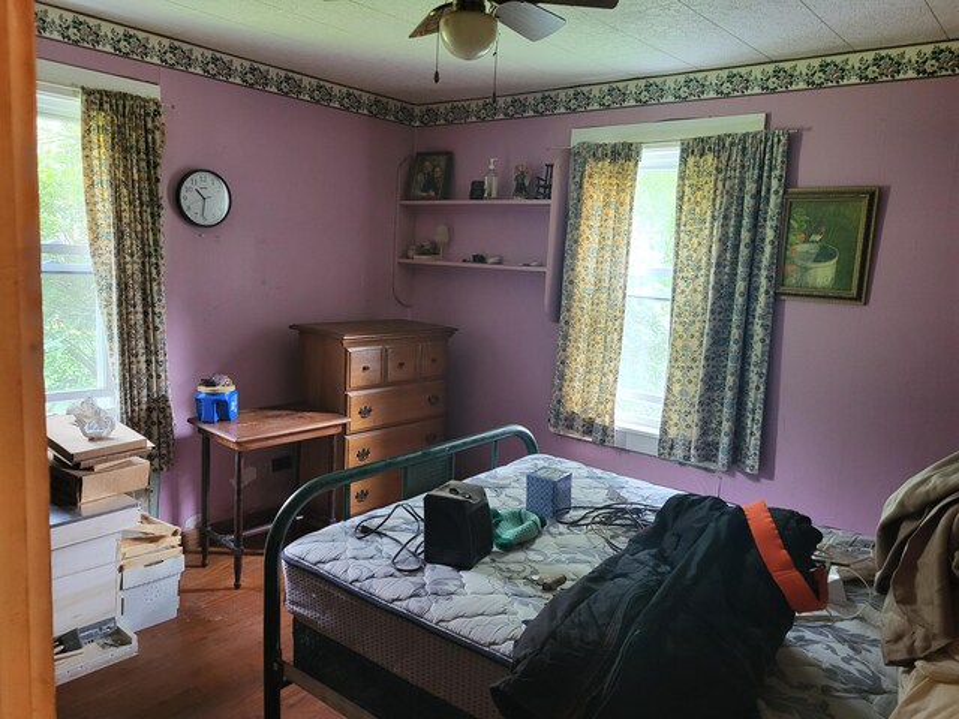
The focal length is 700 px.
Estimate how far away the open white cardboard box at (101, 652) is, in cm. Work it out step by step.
Edges: (54, 669), (137, 635)
Real size: about 34.0 cm
Size in pixels = sqrt((137 - 54)^2 + (669 - 635)^2) = 90 px
Distance = focal length * real size / size in pixels = 700 * 34.0 / 90 = 264.4 cm
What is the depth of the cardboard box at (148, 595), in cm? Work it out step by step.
Edges: (181, 549), (131, 631)
Real size: about 40.1 cm
Size in pixels = sqrt((181 - 131)^2 + (631 - 549)^2) = 96 px
Distance = focal length * real size / size in pixels = 700 * 40.1 / 96 = 292.4 cm
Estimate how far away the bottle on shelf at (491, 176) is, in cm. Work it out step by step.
Edges: (491, 158), (491, 199)
Real size: about 24.9 cm
Size in pixels = 199 - 158 = 41 px
Distance = focal length * real size / size in pixels = 700 * 24.9 / 41 = 425.1 cm
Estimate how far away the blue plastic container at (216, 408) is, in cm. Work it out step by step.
Edges: (195, 406), (238, 406)
Real size: about 21.8 cm
Size in pixels = 238 - 195 = 43 px
Distance = focal length * real size / size in pixels = 700 * 21.8 / 43 = 354.9 cm
